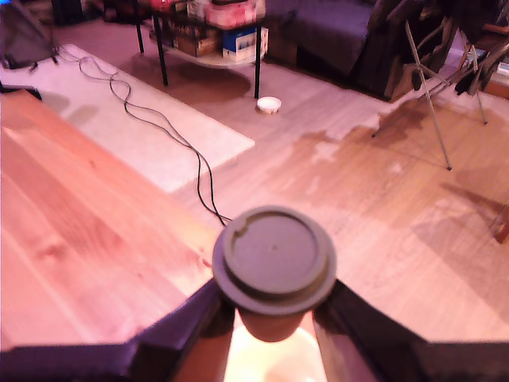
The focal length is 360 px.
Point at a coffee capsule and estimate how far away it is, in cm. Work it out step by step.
Location: (274, 261)
Opposite edges: (212, 261), (336, 261)
Size in the image = 336 - 212 = 124 px
Real size ≈ 3.5 cm
Depth = focal length · real size / size in the image = 360 · 3.5 / 124 = 10.2 cm
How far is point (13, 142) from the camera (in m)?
0.563
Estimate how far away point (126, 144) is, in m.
1.790
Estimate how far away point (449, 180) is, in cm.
169.3
